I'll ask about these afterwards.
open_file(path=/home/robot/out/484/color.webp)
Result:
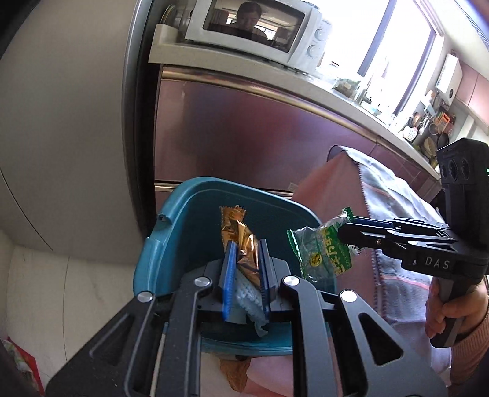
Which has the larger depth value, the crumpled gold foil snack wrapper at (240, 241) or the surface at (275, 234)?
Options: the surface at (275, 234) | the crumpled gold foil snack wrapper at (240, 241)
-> the surface at (275, 234)
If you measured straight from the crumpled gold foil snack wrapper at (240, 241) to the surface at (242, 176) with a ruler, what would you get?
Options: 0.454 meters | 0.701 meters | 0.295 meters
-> 0.454 meters
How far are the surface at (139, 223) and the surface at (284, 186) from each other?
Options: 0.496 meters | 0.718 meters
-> 0.496 meters
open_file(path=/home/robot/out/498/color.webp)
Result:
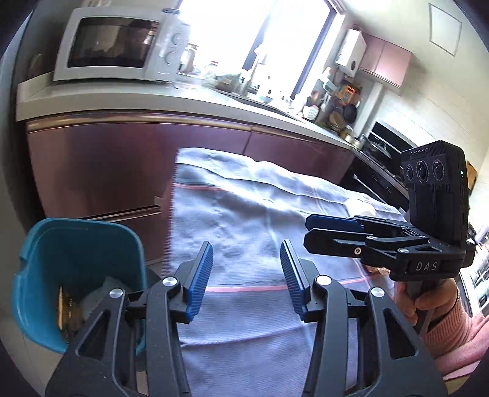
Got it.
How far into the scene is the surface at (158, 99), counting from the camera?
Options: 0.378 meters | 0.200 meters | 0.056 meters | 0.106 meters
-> 0.378 meters
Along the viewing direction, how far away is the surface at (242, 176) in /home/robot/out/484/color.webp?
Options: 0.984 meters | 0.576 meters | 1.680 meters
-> 0.576 meters
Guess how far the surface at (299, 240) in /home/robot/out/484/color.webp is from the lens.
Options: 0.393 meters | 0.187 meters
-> 0.187 meters
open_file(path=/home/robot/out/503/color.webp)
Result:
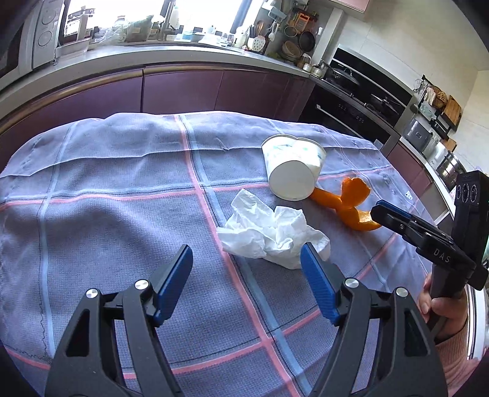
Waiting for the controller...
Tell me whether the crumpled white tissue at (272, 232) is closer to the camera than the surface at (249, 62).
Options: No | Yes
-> Yes
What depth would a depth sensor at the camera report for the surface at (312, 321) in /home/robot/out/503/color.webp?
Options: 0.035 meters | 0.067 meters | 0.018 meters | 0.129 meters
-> 0.129 meters
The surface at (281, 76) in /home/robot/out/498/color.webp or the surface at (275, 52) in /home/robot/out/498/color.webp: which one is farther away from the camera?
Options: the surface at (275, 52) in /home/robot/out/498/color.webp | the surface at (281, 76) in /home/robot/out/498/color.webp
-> the surface at (281, 76) in /home/robot/out/498/color.webp
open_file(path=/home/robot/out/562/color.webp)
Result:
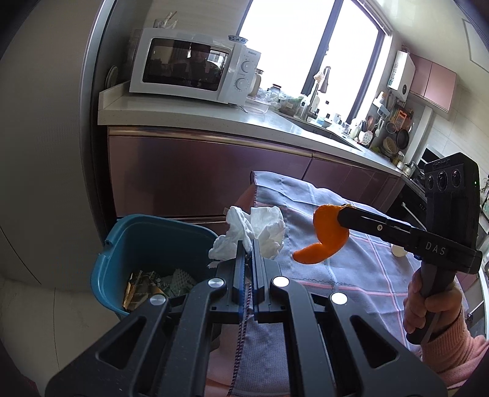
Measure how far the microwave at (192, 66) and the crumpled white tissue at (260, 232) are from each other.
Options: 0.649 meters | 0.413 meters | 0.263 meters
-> 0.649 meters
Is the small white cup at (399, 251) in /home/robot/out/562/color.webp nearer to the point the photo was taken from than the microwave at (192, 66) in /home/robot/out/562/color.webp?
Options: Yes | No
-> Yes
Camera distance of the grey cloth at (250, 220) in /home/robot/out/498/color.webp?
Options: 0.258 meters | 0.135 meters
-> 0.258 meters
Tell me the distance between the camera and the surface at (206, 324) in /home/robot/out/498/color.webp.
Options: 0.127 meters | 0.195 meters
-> 0.127 meters
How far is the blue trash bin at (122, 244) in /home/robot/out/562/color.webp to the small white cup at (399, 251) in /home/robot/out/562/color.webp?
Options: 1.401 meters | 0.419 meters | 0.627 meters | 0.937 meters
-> 0.627 meters
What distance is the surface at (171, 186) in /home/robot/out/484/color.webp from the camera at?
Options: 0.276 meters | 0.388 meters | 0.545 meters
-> 0.545 meters
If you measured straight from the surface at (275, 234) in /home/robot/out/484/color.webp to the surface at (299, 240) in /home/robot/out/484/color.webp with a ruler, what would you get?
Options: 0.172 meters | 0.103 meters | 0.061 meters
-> 0.103 meters
